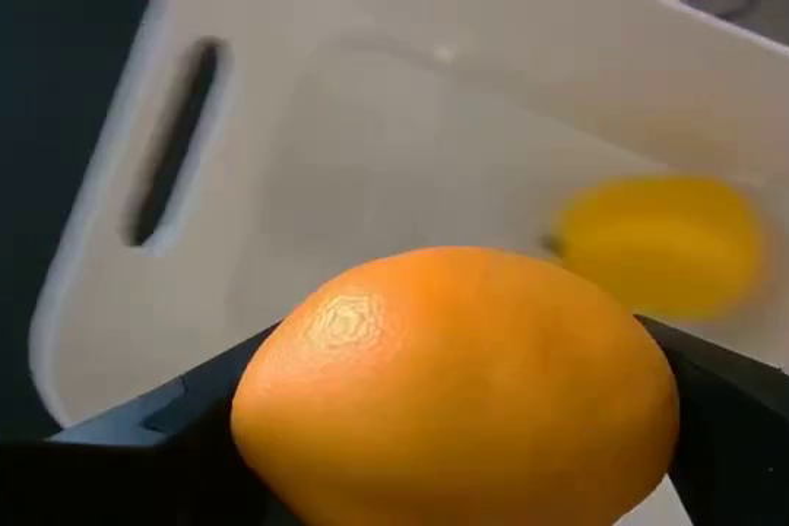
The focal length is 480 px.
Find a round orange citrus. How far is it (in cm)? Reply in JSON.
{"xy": [456, 387], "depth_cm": 6.4}
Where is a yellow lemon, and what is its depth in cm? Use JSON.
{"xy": [662, 244], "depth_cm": 15.5}
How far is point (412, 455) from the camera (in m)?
0.06
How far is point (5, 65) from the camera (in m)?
0.18
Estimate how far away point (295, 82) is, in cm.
17.2
